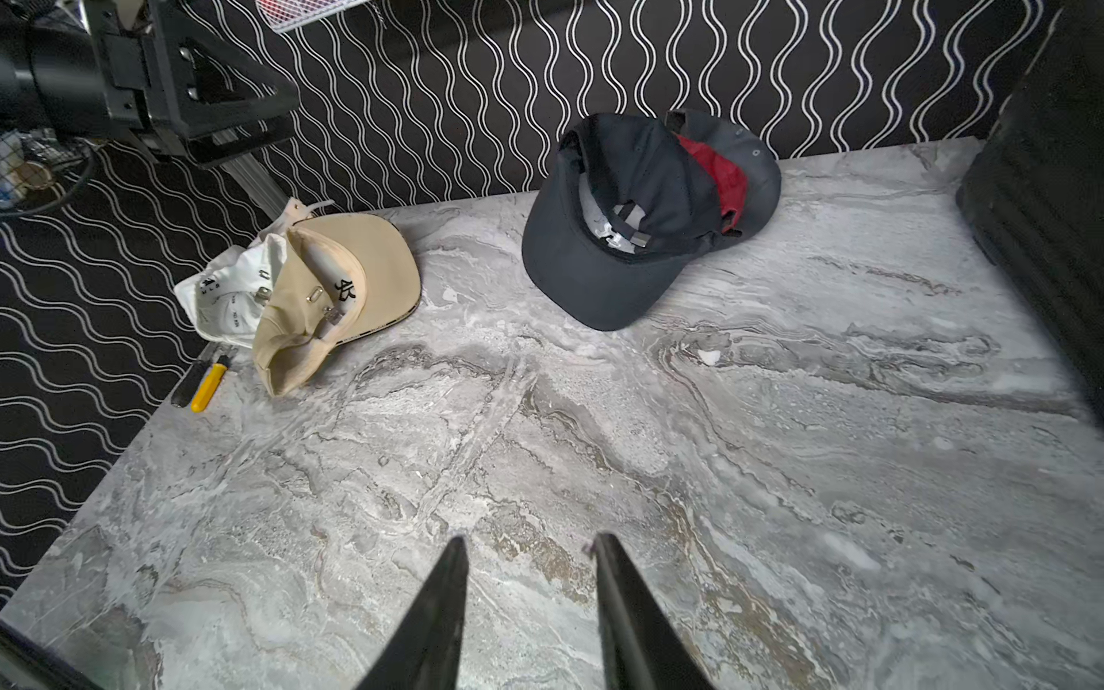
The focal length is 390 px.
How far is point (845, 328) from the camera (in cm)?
37.9
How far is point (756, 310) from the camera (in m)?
0.418
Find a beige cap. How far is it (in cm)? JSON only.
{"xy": [347, 288], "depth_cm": 59.0}
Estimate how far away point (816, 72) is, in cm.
46.8
